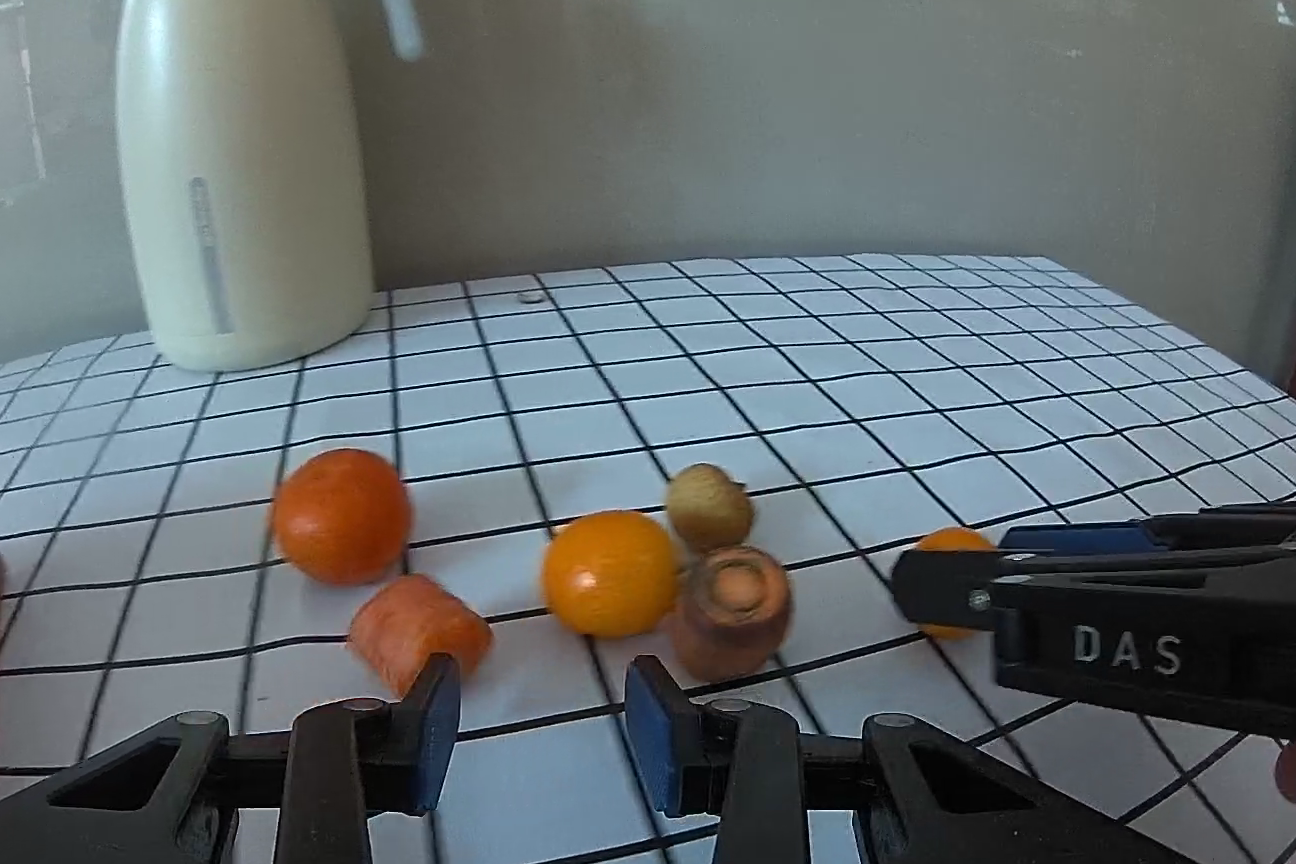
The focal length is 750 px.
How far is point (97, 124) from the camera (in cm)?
39.0
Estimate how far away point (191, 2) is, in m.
0.27
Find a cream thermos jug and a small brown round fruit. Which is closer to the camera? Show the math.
Cream thermos jug: pixel (233, 97), depth ≈ 29.9 cm
Small brown round fruit: pixel (733, 612), depth ≈ 17.3 cm
Depths: 17.3 < 29.9
Closer: small brown round fruit
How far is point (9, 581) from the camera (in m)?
0.23
